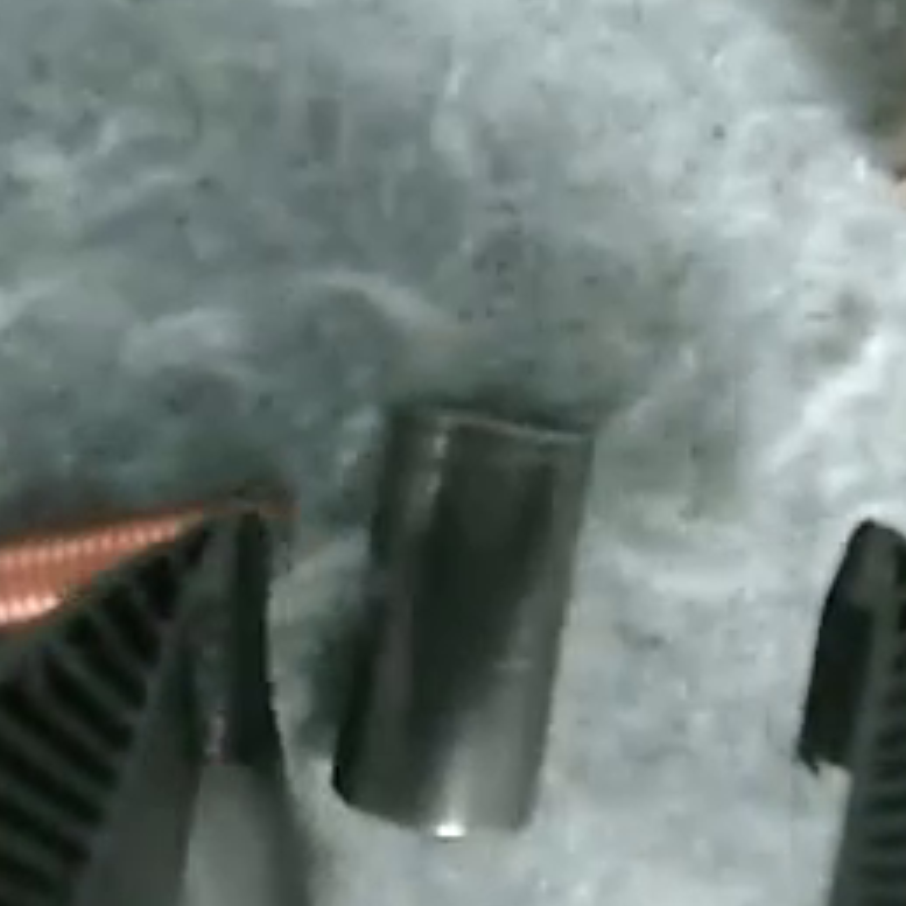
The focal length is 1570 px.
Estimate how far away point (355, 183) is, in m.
0.146
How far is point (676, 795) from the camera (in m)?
0.139
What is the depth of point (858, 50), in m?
0.143
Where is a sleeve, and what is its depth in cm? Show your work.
Pixel: (466, 617)
Edges: (423, 831), (491, 413)
Span in the image = sqrt((491 - 423)^2 + (831 - 413)^2) = 423 px
Physical span ≈ 3.4 cm
Distance = focal length * physical span / span in the image = 1570 * 3.4 / 423 = 12.6 cm
